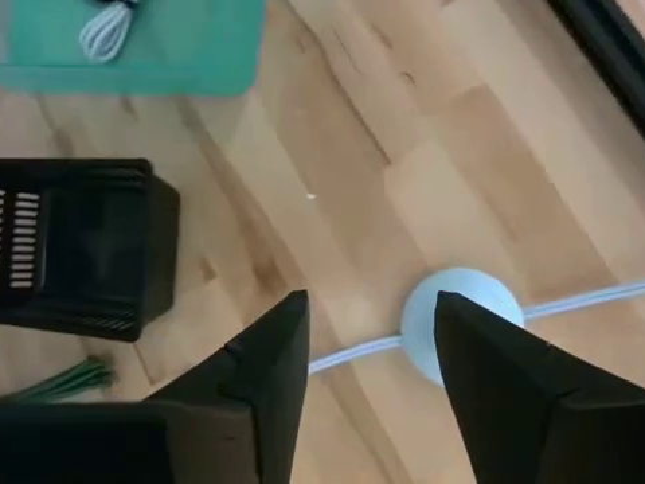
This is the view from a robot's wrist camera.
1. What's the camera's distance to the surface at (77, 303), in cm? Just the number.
34.1
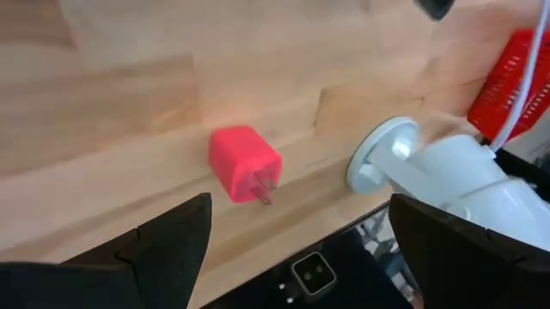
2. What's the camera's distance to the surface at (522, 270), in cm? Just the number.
5.5
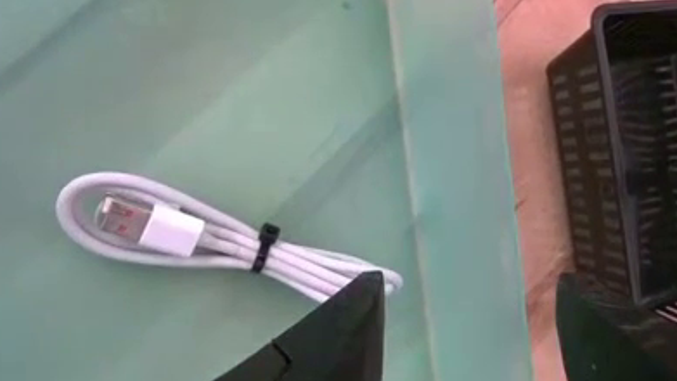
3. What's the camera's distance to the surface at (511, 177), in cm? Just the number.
24.9
